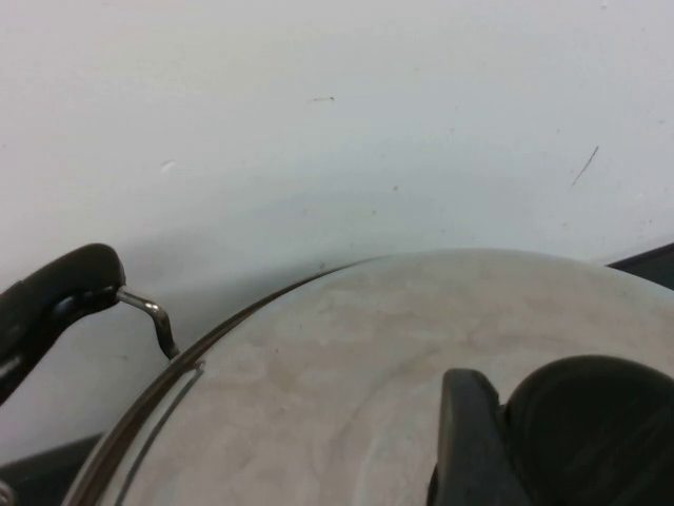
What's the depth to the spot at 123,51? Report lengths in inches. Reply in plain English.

Its depth is about 8.4 inches.

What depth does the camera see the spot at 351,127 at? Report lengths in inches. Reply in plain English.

Close to 10.6 inches.

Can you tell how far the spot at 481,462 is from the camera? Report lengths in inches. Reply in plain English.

It's roughly 3.3 inches from the lens.

